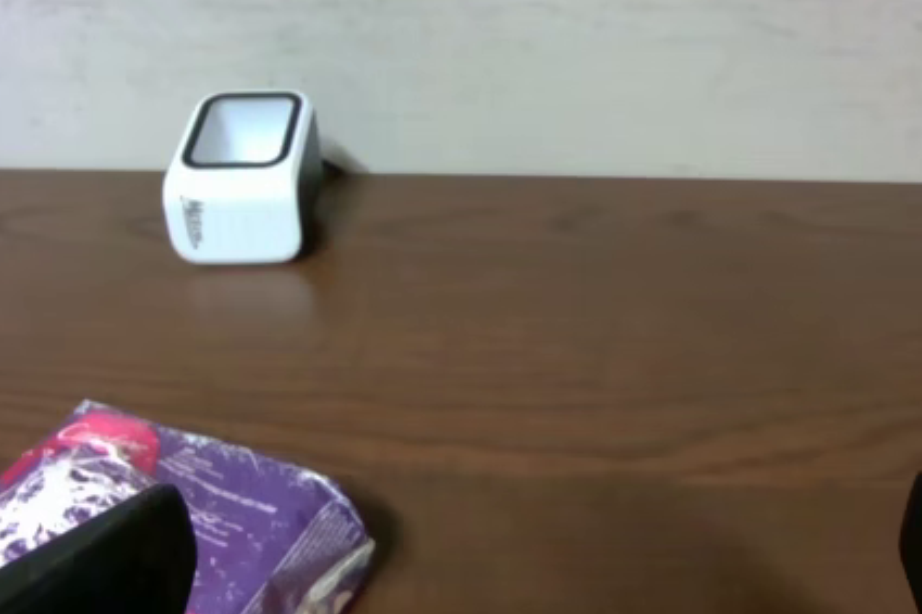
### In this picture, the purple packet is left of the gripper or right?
Left.

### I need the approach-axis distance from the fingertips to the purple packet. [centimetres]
Around 9.4 cm.

